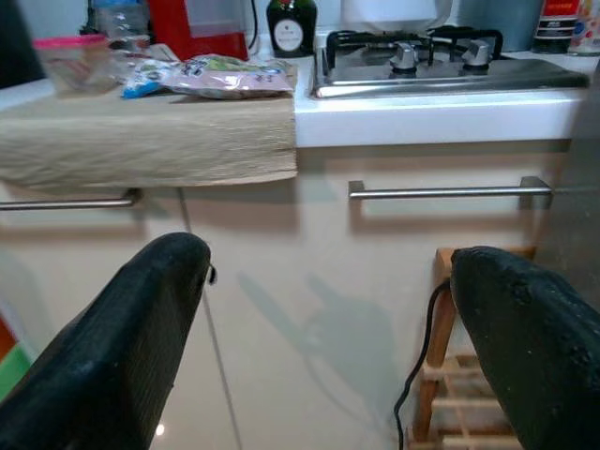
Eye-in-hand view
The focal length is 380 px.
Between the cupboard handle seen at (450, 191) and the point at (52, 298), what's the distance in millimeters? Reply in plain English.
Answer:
The segment joining the cupboard handle seen at (450, 191) and the point at (52, 298) has a length of 501 millimetres.
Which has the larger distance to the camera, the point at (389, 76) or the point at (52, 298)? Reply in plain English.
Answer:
Comparing the point at (52, 298) and the point at (389, 76), the more distant object is the point at (52, 298).
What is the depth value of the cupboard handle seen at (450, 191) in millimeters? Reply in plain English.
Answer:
Relative to the camera, the cupboard handle seen at (450, 191) sits at a depth of 372 millimetres.
